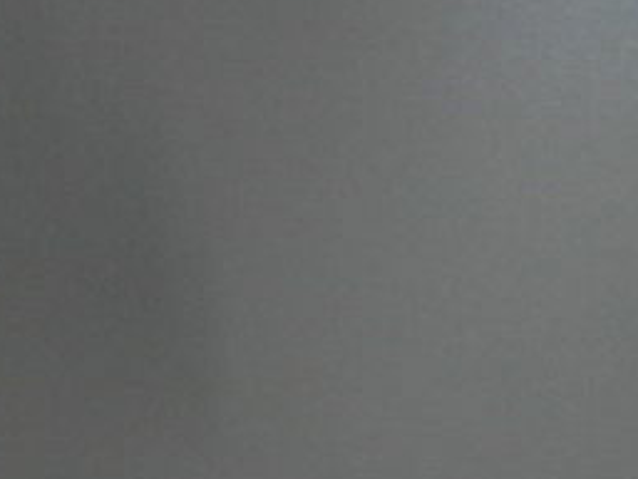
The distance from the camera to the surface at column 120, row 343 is 0.297 metres.
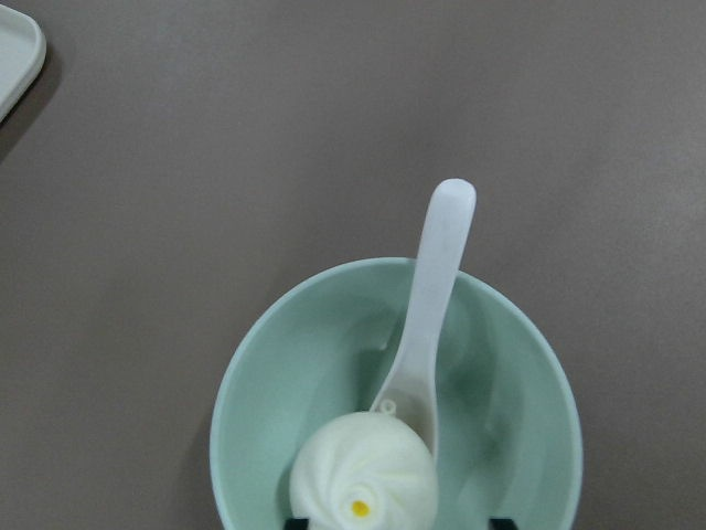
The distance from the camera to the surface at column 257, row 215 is 0.284 metres.
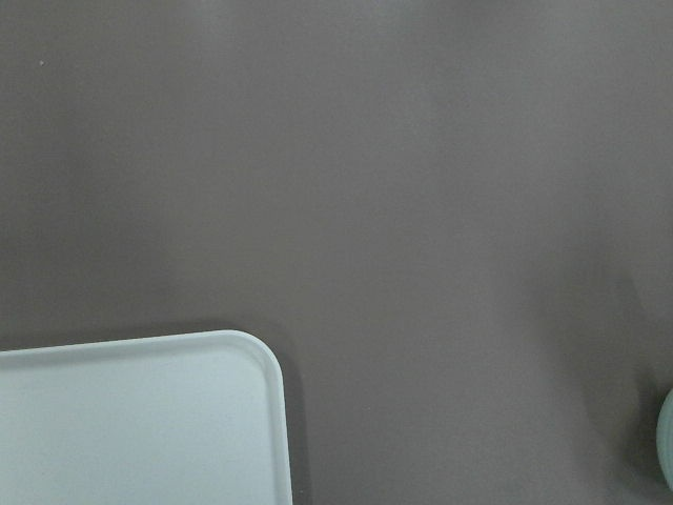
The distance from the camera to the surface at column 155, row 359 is 0.300 metres.
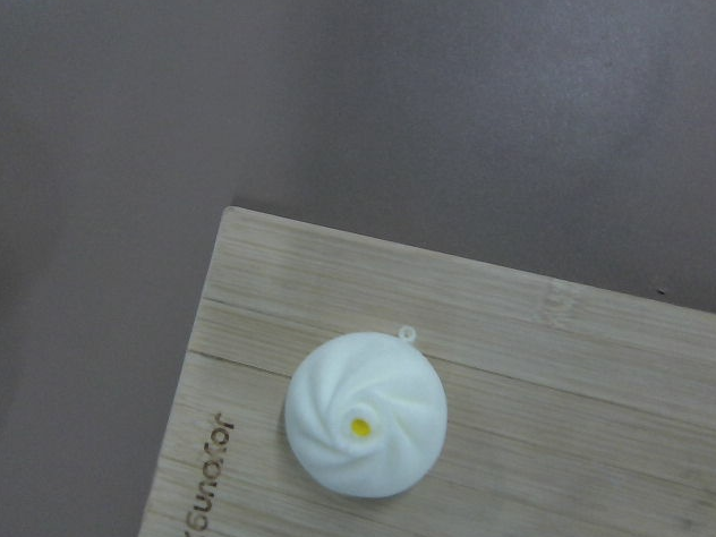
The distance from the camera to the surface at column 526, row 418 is 0.202 metres.
